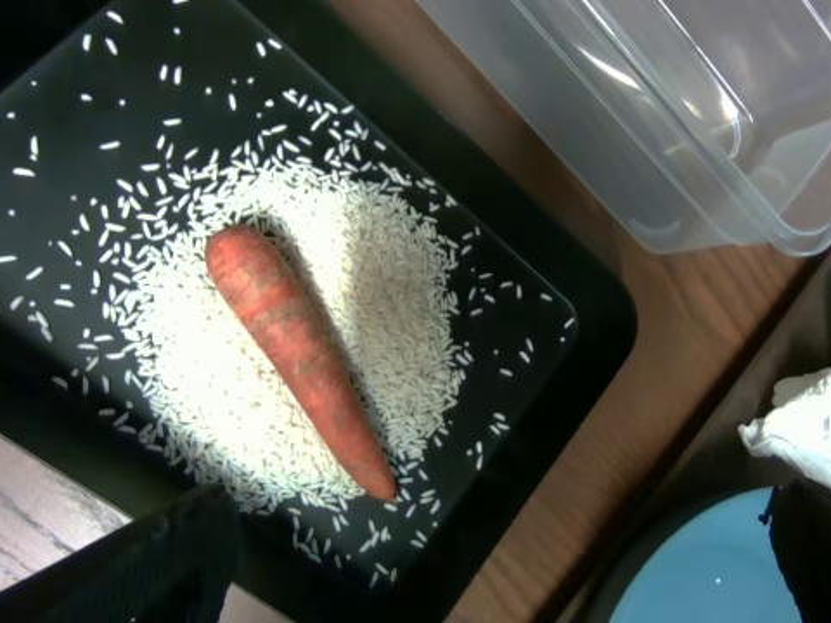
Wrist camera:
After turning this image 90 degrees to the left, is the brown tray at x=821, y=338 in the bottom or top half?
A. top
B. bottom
A
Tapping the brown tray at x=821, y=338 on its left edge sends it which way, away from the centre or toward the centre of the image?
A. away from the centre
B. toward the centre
A
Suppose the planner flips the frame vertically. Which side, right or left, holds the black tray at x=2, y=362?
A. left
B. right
A
